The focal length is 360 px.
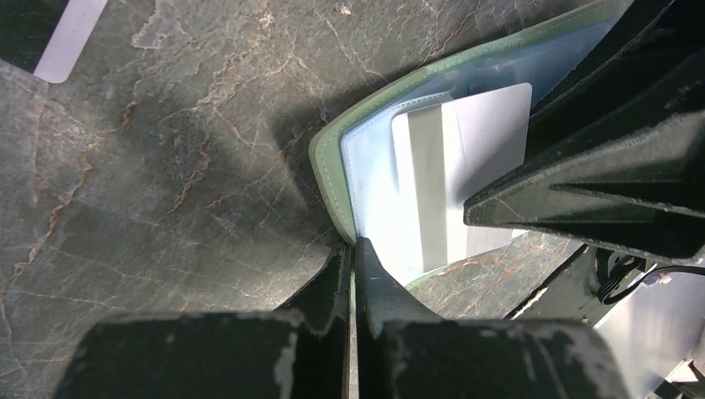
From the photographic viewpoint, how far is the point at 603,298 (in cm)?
29.6

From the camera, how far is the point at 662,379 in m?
0.581

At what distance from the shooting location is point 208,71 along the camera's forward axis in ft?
0.339

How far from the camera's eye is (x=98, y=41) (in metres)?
0.089

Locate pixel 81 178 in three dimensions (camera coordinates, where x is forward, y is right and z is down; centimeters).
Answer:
(10.0, -7.8, -0.6)

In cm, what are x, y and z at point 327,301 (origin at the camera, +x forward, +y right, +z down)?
(8.4, -0.7, 2.3)

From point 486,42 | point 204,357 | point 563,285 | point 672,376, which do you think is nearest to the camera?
point 204,357

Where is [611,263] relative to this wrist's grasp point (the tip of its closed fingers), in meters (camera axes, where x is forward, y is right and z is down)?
(0.124, 0.196, 0.030)

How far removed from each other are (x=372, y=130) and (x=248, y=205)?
2.02 inches

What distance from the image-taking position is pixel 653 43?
116mm

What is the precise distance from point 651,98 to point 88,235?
0.172 metres

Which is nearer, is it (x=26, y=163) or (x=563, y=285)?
(x=26, y=163)

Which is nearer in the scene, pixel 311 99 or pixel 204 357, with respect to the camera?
pixel 204 357

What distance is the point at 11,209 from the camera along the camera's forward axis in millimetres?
95

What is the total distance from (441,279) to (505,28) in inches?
4.95

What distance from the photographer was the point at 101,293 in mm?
115

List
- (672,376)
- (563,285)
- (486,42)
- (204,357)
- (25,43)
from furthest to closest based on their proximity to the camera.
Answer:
(672,376)
(563,285)
(486,42)
(25,43)
(204,357)

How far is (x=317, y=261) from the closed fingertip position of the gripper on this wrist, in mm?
17

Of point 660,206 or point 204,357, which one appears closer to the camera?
point 204,357

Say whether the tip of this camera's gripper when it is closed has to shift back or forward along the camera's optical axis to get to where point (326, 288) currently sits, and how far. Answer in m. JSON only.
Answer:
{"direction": "back", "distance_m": 0.057}

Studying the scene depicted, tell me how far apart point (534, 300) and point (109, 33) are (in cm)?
28.0

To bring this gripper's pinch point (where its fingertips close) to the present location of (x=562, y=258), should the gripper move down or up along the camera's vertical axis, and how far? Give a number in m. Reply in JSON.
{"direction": "down", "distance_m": 0.022}

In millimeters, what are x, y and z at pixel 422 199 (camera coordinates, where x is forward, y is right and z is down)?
(151, 27, -1)

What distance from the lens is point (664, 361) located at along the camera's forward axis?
0.536 m

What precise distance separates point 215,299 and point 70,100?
3.15 inches

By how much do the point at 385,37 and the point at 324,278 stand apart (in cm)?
8.4

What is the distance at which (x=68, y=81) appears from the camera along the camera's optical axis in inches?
3.54
